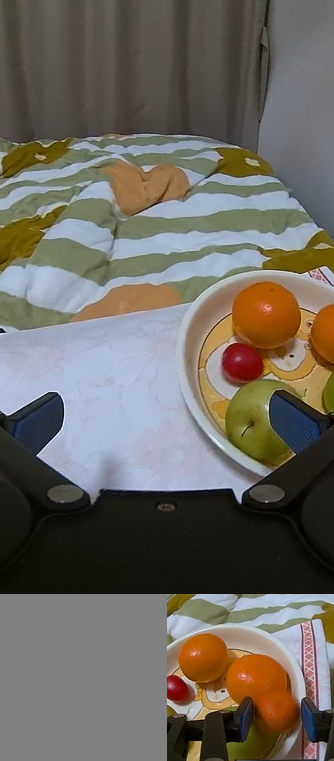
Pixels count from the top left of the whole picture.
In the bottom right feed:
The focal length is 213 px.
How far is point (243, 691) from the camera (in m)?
0.19
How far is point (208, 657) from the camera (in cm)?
21.6
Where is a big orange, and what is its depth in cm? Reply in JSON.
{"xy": [256, 677], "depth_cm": 19.1}
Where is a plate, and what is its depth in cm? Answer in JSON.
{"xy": [289, 658], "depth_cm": 21.2}
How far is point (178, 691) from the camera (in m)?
0.22
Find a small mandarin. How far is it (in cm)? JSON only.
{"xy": [277, 710], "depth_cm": 16.0}
